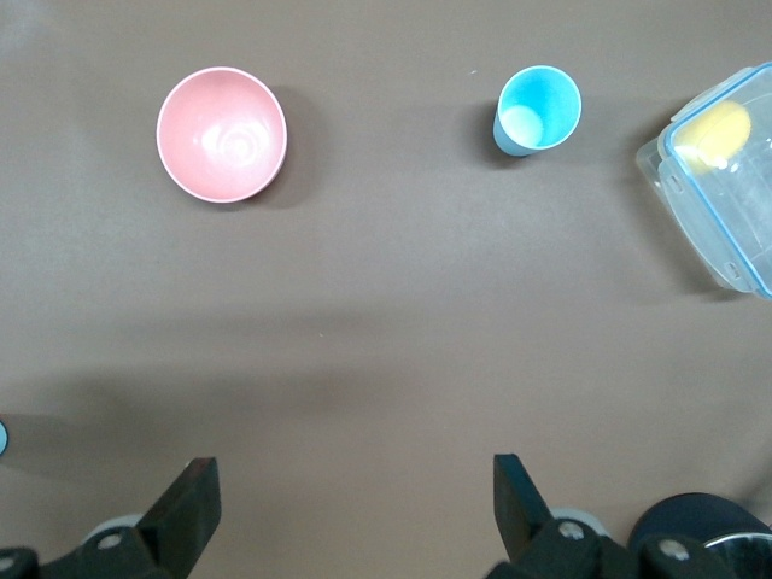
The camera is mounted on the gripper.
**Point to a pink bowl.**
(x=223, y=132)

